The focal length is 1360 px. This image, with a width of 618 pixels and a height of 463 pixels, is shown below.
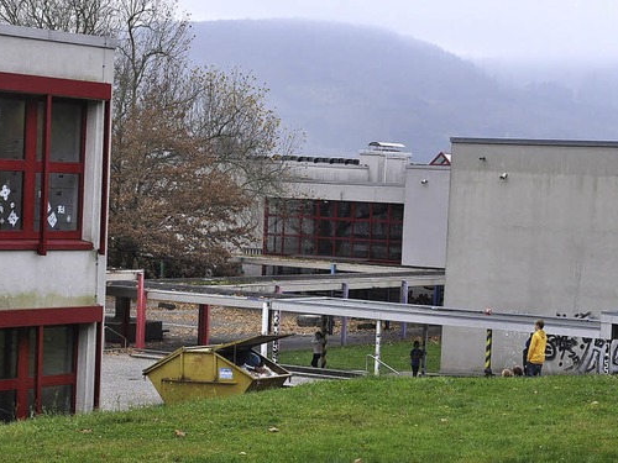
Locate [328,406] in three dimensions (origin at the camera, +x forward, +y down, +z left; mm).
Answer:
(19287, 2487, -271)

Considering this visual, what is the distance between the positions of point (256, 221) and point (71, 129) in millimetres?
51344

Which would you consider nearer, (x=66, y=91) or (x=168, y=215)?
(x=66, y=91)

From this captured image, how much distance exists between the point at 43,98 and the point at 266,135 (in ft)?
160

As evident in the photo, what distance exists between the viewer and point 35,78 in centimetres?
2179

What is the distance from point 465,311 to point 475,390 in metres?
17.5

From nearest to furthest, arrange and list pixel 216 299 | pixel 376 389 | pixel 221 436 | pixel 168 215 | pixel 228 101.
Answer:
pixel 221 436, pixel 376 389, pixel 216 299, pixel 168 215, pixel 228 101

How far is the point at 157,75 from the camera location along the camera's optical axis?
72022 millimetres

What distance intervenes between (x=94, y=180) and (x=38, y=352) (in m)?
3.07

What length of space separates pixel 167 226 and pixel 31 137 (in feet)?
126

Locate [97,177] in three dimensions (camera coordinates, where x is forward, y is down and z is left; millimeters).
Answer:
(23156, -927, 3614)

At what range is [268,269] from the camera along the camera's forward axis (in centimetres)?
7610

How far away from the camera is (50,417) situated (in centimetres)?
1925

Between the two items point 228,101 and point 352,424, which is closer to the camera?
point 352,424

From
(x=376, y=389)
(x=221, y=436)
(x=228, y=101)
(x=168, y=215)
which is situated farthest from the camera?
(x=228, y=101)

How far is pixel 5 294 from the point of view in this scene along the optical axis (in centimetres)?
2184

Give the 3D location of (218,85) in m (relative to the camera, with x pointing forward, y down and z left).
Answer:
(71.75, -7.70, 4.79)

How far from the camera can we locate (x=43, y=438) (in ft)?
55.1

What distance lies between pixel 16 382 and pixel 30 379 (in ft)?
1.00

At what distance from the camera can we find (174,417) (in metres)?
18.3

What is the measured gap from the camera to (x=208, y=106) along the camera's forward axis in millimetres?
71809

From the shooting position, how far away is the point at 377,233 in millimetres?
74370
